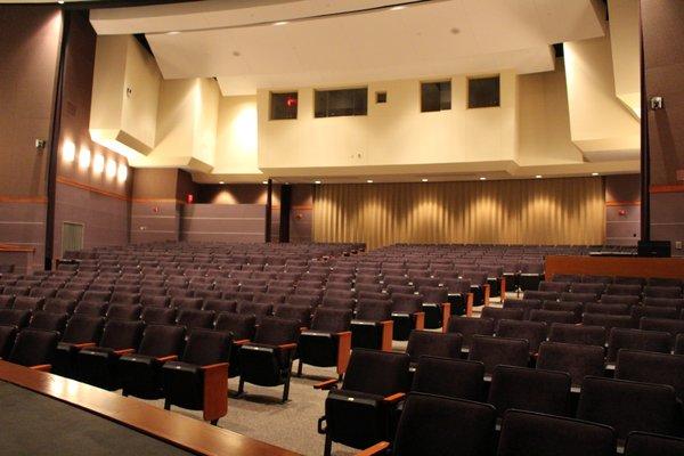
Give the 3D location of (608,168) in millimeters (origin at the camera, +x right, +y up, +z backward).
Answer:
(7108, 1598, -15227)

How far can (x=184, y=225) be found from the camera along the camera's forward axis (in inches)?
711

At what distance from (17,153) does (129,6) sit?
13.7 feet

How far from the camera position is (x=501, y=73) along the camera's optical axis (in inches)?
583

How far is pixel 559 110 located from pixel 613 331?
1305 cm

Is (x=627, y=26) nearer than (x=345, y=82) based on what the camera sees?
Yes

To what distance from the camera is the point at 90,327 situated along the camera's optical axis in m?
4.75

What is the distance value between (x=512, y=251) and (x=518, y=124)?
4545 millimetres

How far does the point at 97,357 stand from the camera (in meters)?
4.18

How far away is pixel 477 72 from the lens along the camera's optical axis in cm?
1501

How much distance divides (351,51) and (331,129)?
107 inches

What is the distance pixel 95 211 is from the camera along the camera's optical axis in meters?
15.1

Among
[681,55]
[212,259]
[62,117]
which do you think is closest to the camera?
[681,55]

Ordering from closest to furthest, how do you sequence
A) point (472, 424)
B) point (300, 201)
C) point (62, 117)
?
1. point (472, 424)
2. point (62, 117)
3. point (300, 201)

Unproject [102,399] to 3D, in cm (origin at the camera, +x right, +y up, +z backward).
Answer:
(-100, -71, -237)

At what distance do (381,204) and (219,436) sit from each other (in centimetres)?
1673

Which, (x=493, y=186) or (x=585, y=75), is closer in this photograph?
(x=585, y=75)

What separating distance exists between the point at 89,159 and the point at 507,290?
10.8 meters

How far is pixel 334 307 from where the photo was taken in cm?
584

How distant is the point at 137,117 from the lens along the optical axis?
612 inches

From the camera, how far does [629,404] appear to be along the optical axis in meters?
2.60

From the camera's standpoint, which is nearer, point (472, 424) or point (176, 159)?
point (472, 424)

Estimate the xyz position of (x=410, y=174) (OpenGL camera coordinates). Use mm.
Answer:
(2011, 1545, -16625)
